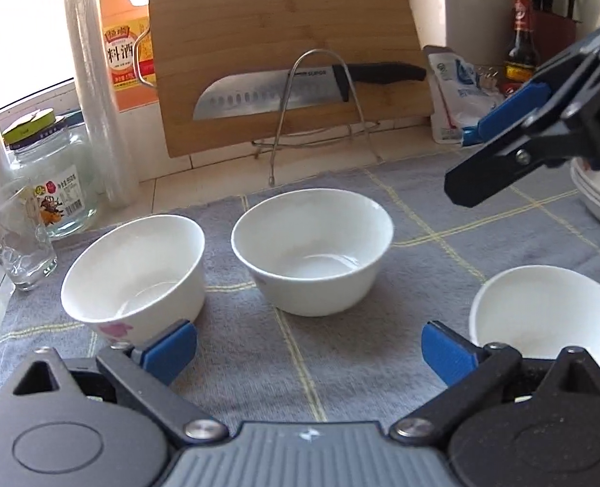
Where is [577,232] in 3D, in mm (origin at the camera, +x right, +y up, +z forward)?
(286, 10, 289)

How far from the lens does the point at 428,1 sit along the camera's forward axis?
49.4 cm

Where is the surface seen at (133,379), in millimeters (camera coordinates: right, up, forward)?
(-42, -34, 79)

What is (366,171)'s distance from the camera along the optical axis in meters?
0.426

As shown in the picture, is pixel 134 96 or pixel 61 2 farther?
pixel 134 96

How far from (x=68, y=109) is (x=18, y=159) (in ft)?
0.696

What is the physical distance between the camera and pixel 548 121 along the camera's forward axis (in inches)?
3.85

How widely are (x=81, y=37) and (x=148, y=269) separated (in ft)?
0.934

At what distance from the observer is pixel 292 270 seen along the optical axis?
0.282 meters

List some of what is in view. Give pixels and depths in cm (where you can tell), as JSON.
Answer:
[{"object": "grey towel", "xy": [362, 253]}, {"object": "wooden cutting board", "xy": [285, 56], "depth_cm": 39.1}, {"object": "lidded glass jar", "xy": [54, 176]}, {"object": "orange bottle", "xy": [123, 27], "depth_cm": 36.4}, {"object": "empty drinking glass", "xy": [15, 238]}, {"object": "wire stand", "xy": [283, 108]}]

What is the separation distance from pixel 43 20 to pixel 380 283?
0.678 meters

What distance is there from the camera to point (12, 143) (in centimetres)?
30.1

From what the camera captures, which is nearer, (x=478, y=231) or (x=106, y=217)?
(x=478, y=231)

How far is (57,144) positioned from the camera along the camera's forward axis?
0.337 m

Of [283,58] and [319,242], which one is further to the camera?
[283,58]

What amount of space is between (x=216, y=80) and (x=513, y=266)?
36.5cm

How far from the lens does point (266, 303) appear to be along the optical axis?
0.861 feet

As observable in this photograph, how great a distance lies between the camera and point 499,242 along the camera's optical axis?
0.292 m
